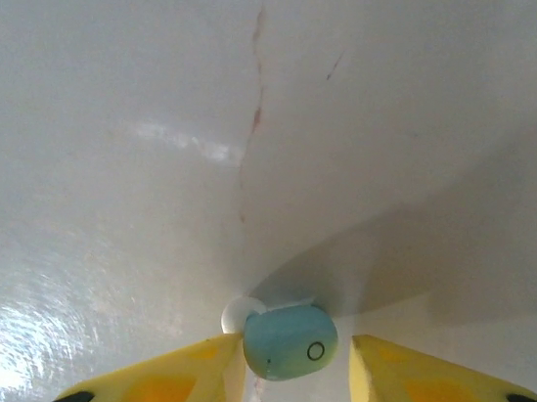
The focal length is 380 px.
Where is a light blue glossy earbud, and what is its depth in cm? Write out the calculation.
Pixel: (290, 342)
Endpoints: (245, 352), (337, 332)
Apparent size = √((337 - 245)² + (352 - 332)²) = 94 px
True size ≈ 2.2 cm
Depth = focal length × true size / apparent size = 380 × 2.2 / 94 = 8.9 cm
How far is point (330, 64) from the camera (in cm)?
6.4
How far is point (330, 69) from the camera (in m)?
0.064
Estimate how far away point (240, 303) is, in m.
0.097
